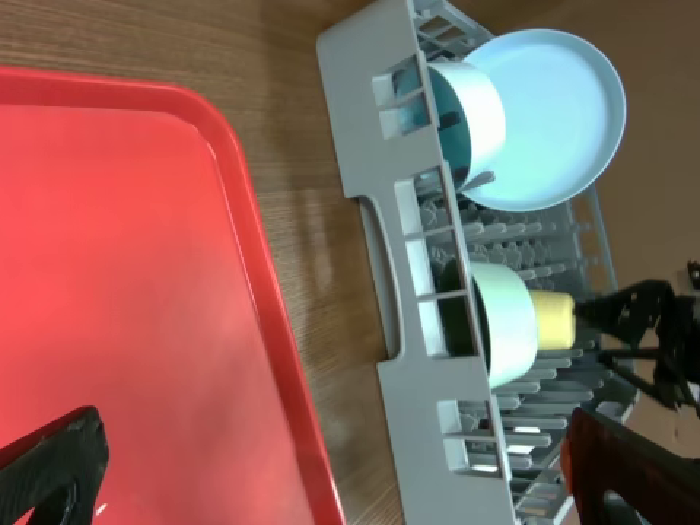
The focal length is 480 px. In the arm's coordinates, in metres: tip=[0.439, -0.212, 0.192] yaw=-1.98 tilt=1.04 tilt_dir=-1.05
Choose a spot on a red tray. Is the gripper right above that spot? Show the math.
Red tray: pixel (45, 263)
Spot straight below the gripper: (44, 417)
Gap right in the picture: about -0.012 m
Gap up in the picture: about 0.076 m
Picture right, in the arm's axes = (cos(yaw), sin(yaw)) = (cos(-1.98), sin(-1.98)) = (-0.398, -0.917)
Picture up, in the arm's axes = (-sin(yaw), cos(yaw)) = (0.917, -0.398)
Move = gap right * picture right + gap up * picture up = -0.012 * (-0.398, -0.917) + 0.076 * (0.917, -0.398) = (0.074, -0.019) m
Goal = tip + move = (0.439, -0.212) + (0.074, -0.019) = (0.513, -0.231) m
Length of the move = sqrt(0.074^2 + (-0.019)^2) = 0.076 m
Lined up (within 0.02 m)? 0.076 >= 0.02, so no
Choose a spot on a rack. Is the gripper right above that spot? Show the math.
Rack: pixel (419, 292)
Spot straight below the gripper: (44, 417)
Gap right in the picture: about 0.249 m
Gap up in the picture: about 0.100 m
Picture right, in the arm's axes = (cos(yaw), sin(yaw)) = (cos(-1.98), sin(-1.98)) = (-0.398, -0.917)
Picture up, in the arm's axes = (-sin(yaw), cos(yaw)) = (0.917, -0.398)
Move = gap right * picture right + gap up * picture up = 0.249 * (-0.398, -0.917) + 0.100 * (0.917, -0.398) = (-0.007, -0.268) m
Goal = tip + move = (0.439, -0.212) + (-0.007, -0.268) = (0.432, -0.480) m
Length of the move = sqrt((-0.007)^2 + (-0.268)^2) = 0.268 m
Lined up (within 0.02 m)? 0.268 >= 0.02, so no
